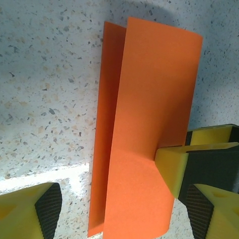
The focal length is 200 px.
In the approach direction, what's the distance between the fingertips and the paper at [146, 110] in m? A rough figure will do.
0.08 m
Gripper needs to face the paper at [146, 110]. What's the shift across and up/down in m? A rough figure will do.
right: 0.02 m, up: 0.01 m
